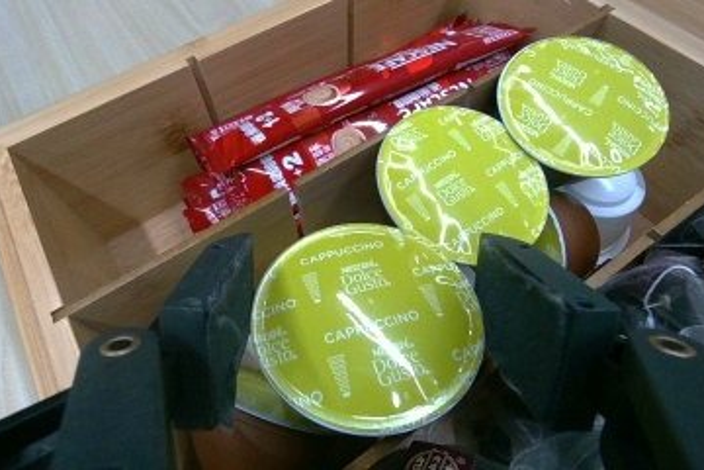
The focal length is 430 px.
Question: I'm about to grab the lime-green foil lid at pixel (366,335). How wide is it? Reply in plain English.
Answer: The width across the lime-green foil lid at pixel (366,335) works out to 43mm.

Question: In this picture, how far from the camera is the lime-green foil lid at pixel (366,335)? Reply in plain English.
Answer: The lime-green foil lid at pixel (366,335) has a depth from the camera of 78mm.

